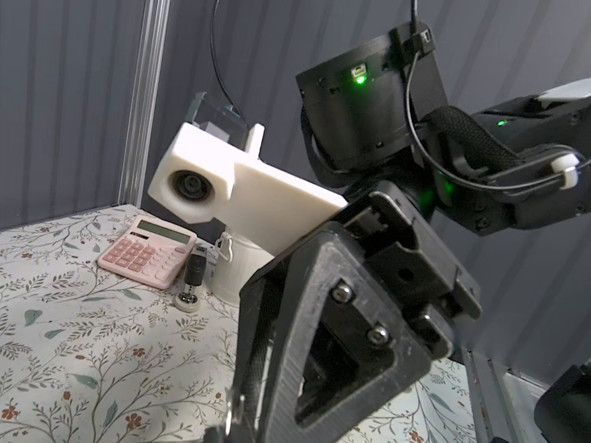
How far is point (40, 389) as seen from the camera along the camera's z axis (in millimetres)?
299

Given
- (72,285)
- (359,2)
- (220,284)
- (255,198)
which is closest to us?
(255,198)

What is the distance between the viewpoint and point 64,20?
1.791 ft

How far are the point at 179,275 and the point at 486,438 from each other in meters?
0.451

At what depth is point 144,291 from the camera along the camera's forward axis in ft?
1.639

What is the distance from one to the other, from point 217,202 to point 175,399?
0.897ft

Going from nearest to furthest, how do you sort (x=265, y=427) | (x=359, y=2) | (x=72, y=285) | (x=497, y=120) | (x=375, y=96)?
(x=265, y=427) → (x=375, y=96) → (x=497, y=120) → (x=72, y=285) → (x=359, y=2)

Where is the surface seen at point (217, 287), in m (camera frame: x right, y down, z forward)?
(-0.122, 0.095, 0.547)

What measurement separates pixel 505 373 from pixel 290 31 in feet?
2.088

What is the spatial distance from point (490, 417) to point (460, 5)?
0.536 metres

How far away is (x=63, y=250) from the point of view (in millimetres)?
521

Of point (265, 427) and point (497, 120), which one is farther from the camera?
point (497, 120)

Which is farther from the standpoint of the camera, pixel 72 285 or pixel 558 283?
pixel 558 283

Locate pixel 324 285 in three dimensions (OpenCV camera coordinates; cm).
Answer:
(1.0, 2.4, 14.7)

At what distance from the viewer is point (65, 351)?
350 millimetres

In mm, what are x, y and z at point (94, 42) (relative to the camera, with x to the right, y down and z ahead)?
(-362, -302, 613)

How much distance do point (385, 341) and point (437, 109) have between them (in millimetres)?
136

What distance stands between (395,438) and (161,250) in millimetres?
405

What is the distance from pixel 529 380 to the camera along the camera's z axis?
65.7 centimetres

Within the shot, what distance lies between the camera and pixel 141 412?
1.058 ft

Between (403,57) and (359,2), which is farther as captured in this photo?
(359,2)

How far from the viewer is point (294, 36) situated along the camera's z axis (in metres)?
0.667

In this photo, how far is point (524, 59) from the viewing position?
0.593 meters
